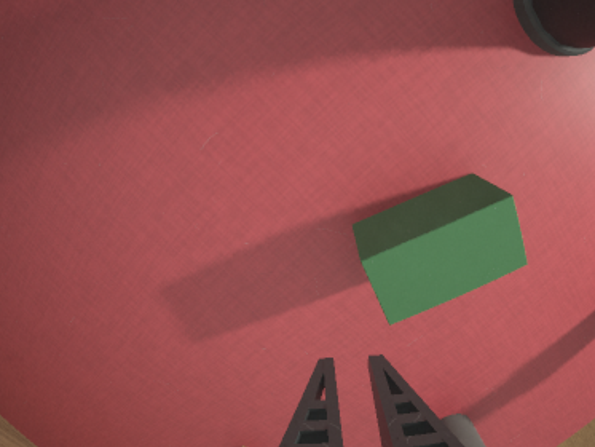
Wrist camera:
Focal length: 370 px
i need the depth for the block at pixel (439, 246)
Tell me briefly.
Around 0.225 m.
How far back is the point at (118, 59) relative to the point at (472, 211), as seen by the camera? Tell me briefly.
By about 0.049 m.
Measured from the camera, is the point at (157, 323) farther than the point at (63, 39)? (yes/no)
yes
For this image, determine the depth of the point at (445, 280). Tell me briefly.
0.232 m, roughly.
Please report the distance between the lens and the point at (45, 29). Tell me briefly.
About 0.257 m.
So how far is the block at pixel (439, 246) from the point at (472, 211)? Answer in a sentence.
It's about 0.032 m.
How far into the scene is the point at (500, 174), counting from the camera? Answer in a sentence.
It's 0.278 m away.
